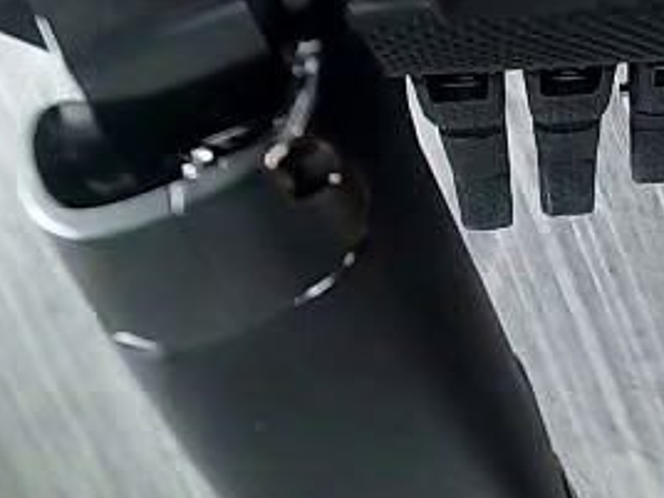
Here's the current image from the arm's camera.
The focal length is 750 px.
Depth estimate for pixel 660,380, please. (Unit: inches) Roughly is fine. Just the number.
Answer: 26
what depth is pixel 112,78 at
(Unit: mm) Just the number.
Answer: 69
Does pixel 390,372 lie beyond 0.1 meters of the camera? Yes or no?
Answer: no
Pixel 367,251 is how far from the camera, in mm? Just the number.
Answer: 72
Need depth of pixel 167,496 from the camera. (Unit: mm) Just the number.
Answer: 1067
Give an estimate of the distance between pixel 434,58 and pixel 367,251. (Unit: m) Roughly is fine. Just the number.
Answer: 0.02
